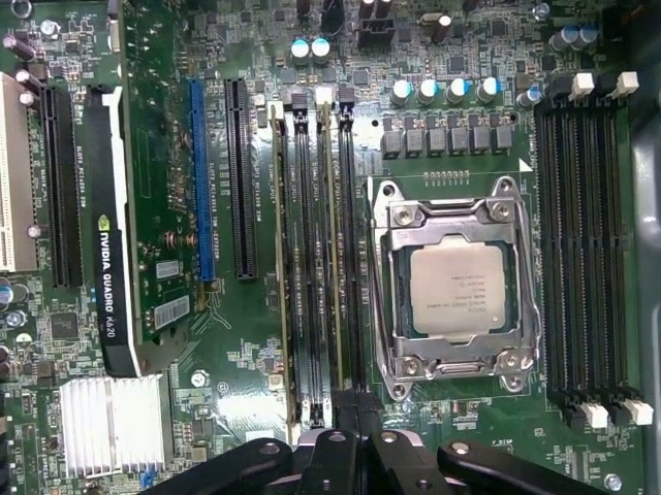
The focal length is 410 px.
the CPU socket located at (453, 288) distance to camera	18.7 cm
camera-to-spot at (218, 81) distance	19.0 cm
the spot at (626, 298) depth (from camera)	19.5 cm
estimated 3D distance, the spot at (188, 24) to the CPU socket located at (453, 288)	17.3 cm
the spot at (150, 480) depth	18.8 cm
